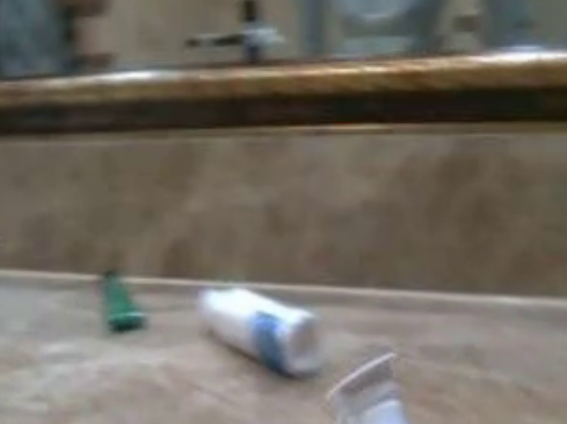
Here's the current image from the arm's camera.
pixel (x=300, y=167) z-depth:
0.649 metres
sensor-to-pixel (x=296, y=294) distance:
0.642 metres
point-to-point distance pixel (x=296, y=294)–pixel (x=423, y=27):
0.844 metres
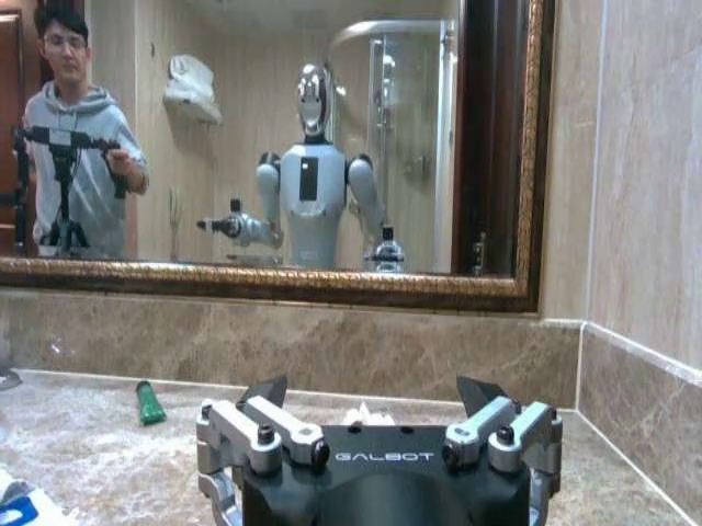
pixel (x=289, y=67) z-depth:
2.769 metres
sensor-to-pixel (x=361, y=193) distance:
1.444 metres
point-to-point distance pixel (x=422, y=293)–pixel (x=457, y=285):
0.062 metres
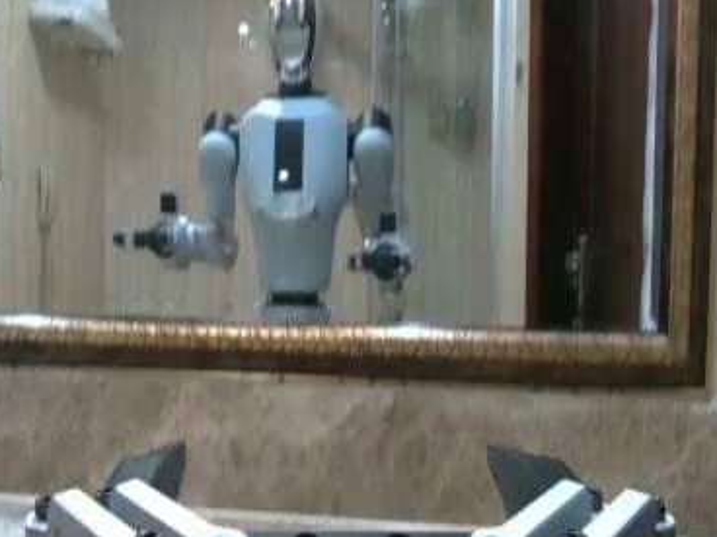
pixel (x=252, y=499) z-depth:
0.770 metres
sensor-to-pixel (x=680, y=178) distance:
0.746 metres
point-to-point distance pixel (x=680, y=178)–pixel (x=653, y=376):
0.171 metres
